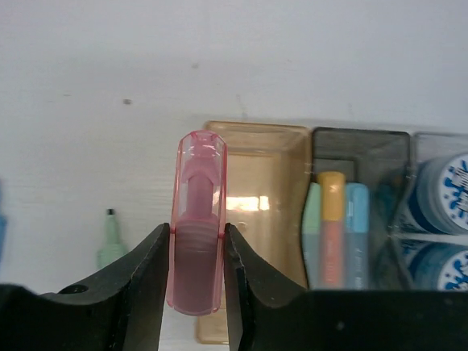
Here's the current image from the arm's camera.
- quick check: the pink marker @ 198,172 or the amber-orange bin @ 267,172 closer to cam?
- The pink marker.
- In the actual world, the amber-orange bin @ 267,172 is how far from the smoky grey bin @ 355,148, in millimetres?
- Best guess: 80 mm.
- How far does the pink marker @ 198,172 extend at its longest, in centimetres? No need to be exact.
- Probably 9 cm.
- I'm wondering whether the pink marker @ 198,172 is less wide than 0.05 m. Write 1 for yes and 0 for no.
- 1
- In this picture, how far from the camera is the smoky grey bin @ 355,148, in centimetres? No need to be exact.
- About 24 cm from the camera.
